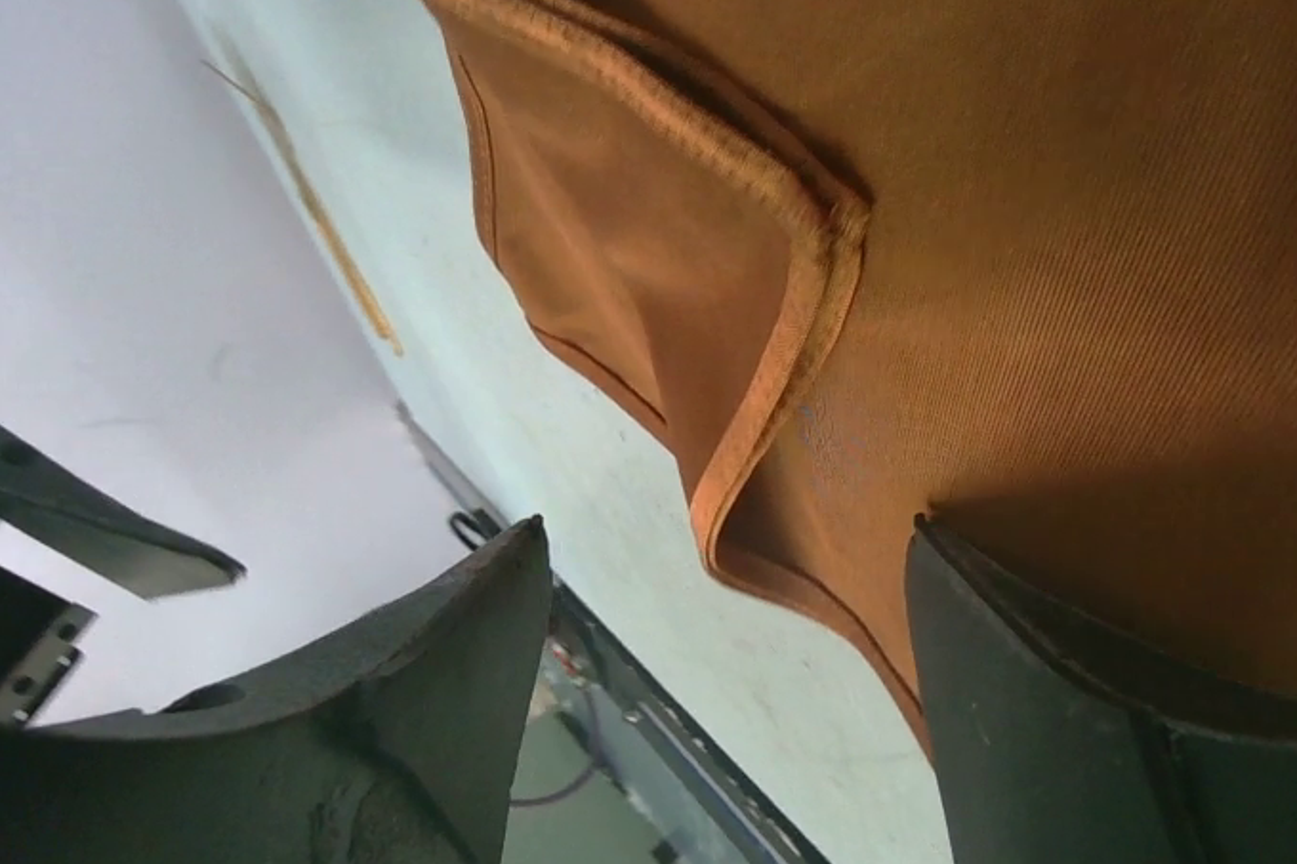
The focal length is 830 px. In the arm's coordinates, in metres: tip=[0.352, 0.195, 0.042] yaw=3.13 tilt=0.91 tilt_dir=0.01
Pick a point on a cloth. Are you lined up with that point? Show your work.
Cloth: at (1046, 260)
Spot straight below the gripper: (833, 460)
Error right in the image ≈ 0.024 m
Error up in the image ≈ 0.063 m
Image right, in the arm's axes = (cos(yaw), sin(yaw)) = (cos(3.13), sin(3.13)) = (-1.000, 0.012)
Image up, in the arm's axes = (-sin(yaw), cos(yaw)) = (-0.012, -1.000)
Move = error right × image right + error up × image up = 0.024 × (-1.000, 0.012) + 0.063 × (-0.012, -1.000) = (-0.025, -0.063) m
Goal = tip + move = (0.352, 0.195) + (-0.025, -0.063) = (0.327, 0.132) m
Distance to move = √((-0.025)² + (-0.063)²) = 0.068 m
Lined up (within 0.02 m)? 0.068 ≥ 0.02, so no
